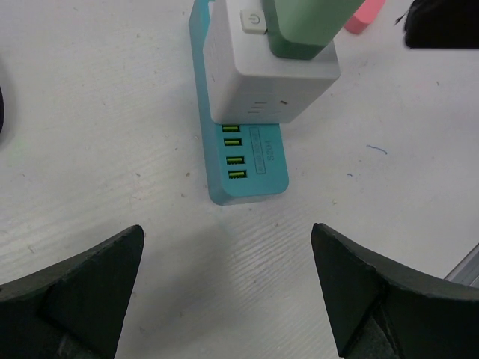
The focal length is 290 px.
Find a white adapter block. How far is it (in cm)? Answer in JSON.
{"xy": [257, 86], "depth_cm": 14.7}
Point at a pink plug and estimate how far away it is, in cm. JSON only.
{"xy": [367, 14], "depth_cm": 28.5}
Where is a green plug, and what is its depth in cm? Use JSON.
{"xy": [303, 26], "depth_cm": 12.2}
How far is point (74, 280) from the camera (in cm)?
8.6
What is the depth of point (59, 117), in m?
0.185
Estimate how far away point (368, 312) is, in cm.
8.5
